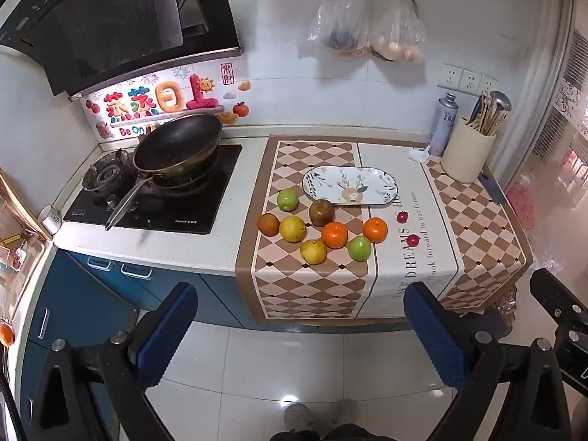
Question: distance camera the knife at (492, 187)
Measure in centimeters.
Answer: 71.7 centimeters.

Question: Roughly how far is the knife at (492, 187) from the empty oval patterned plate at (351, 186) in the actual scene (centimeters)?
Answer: approx 55.9 centimeters

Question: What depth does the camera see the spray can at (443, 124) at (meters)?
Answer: It's roughly 0.747 meters from the lens.

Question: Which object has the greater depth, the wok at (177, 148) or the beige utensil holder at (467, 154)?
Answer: The wok is farther.

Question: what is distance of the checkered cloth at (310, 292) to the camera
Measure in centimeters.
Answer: The checkered cloth at (310, 292) sits about 60.2 centimeters away.

